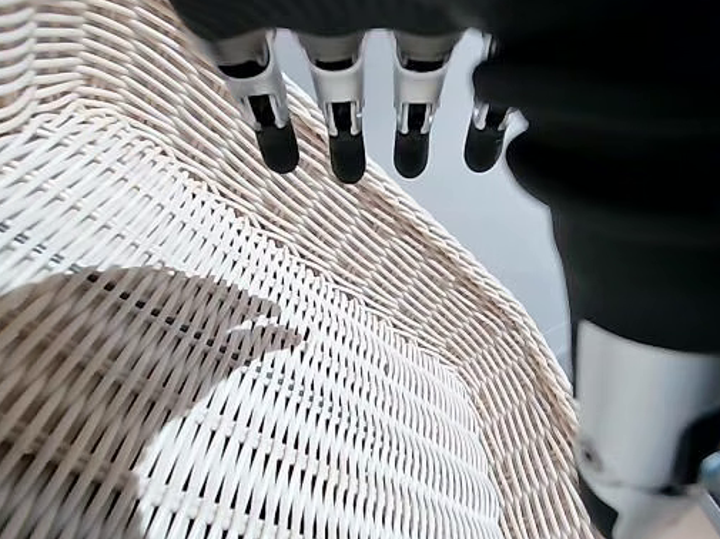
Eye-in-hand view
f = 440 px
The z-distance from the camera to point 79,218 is 15.4 centimeters.
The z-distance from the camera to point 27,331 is 11.7 centimeters.
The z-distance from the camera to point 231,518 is 12.4 centimeters.
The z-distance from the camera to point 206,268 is 18.4 centimeters.
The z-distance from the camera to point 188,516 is 11.6 centimeters.
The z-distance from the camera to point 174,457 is 12.4 centimeters.
